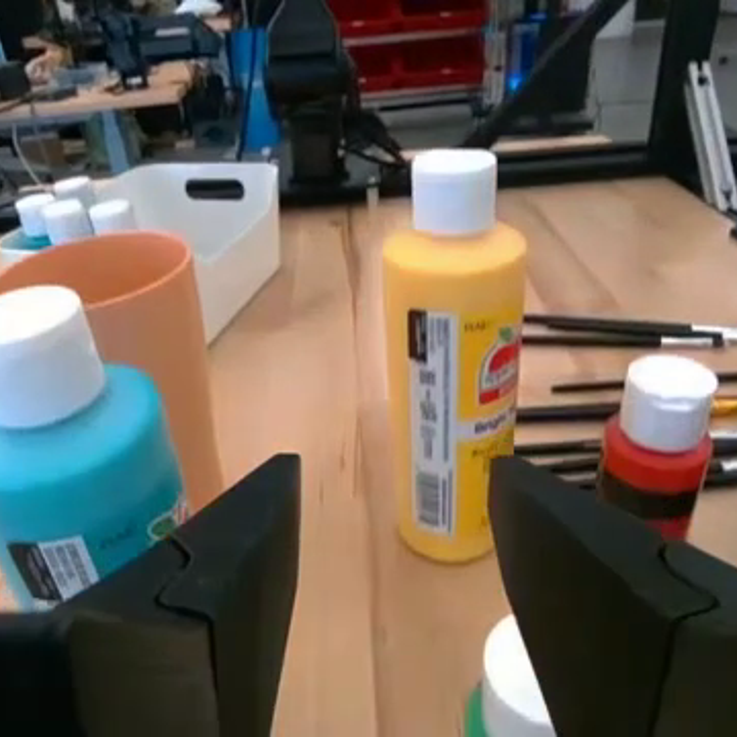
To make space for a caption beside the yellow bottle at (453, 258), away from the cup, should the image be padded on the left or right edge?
right
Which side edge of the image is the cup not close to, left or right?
right
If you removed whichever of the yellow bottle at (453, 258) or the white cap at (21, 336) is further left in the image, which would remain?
the yellow bottle
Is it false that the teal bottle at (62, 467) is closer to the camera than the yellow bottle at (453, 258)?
no
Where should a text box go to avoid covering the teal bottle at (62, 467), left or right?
right
